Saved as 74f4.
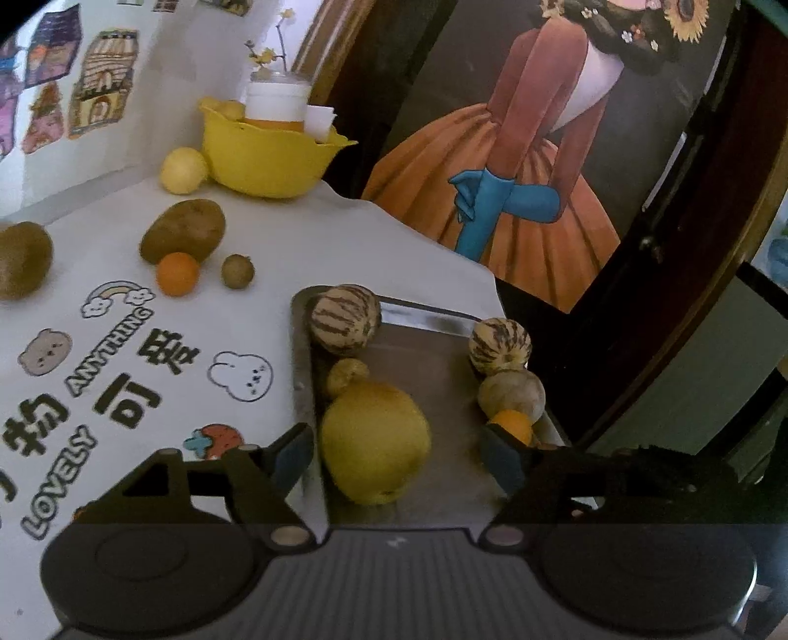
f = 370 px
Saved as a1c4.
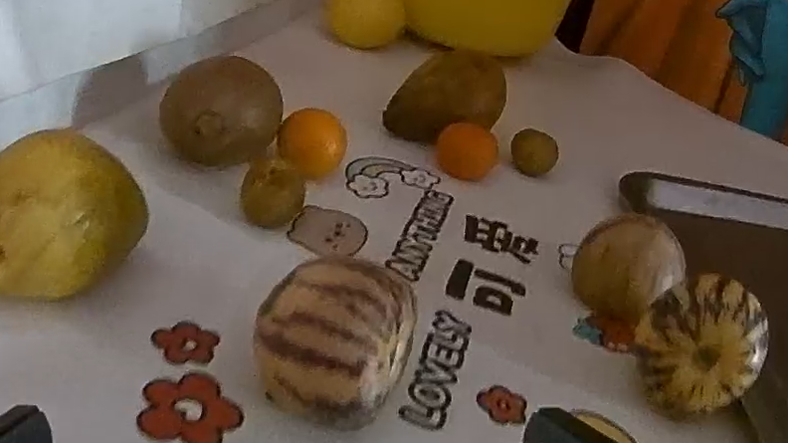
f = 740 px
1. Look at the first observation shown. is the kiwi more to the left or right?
left
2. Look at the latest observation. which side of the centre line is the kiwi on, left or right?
left
